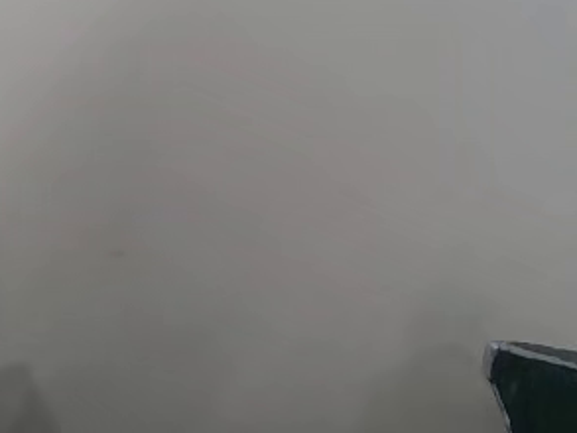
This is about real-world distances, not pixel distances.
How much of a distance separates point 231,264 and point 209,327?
0.040 feet

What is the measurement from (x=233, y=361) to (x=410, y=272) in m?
0.03

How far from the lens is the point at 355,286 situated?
0.12 metres

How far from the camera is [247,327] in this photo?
0.11 metres

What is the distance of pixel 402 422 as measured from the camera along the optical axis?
4.06 inches

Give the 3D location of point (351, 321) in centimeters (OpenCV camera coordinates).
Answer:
(0.9, 1.5, 11.3)

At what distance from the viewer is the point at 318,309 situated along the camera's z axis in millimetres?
114

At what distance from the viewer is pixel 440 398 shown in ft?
0.35

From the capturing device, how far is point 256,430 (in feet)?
0.33

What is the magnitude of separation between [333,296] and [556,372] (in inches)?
1.46

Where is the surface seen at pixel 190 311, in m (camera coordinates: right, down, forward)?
(-0.014, 0.014, 0.113)

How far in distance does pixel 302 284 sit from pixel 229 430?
2.6 cm

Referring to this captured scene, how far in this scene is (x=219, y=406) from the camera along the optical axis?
10.2 centimetres

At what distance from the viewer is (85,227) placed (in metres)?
0.12

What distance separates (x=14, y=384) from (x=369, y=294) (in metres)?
0.05

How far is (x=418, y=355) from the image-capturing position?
0.11 meters

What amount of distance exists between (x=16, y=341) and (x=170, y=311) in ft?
0.07

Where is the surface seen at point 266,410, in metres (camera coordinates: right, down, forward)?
(-0.003, 0.026, 0.103)
